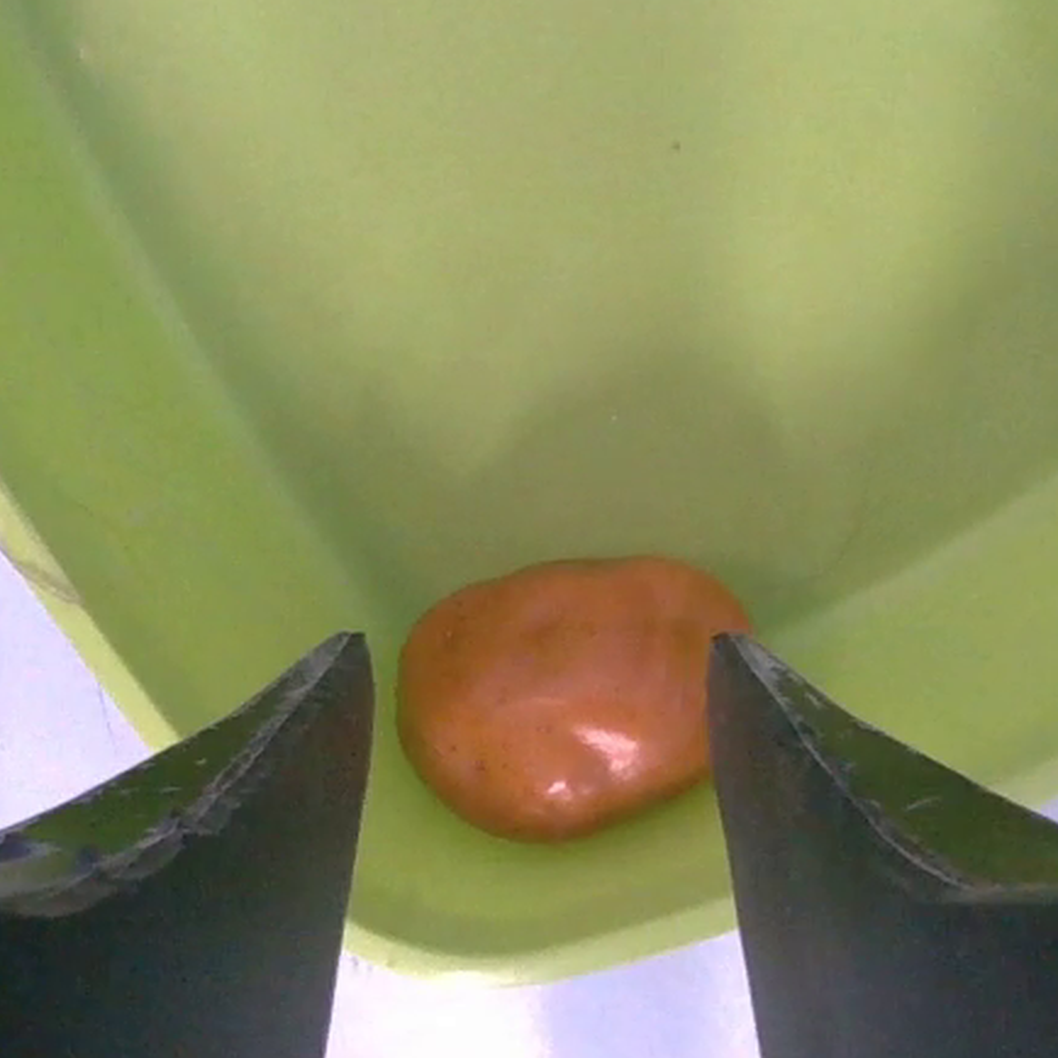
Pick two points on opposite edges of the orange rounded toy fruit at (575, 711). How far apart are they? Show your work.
Actual size ≈ 6.2 cm
Edges: (569, 562), (580, 835)
Size in the image = sqrt((580 - 569)^2 + (835 - 562)^2) = 273 px
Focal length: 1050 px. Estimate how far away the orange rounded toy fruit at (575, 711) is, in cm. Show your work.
Distance = focal length * actual size / size in the image = 1050 * 6.2 / 273 = 23.8 cm
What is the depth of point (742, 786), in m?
0.12
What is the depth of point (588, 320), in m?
0.27
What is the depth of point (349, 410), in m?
0.28
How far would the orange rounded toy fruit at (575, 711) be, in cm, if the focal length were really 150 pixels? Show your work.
Distance = focal length * actual size / size in the image = 150 * 6.2 / 273 = 3.4 cm
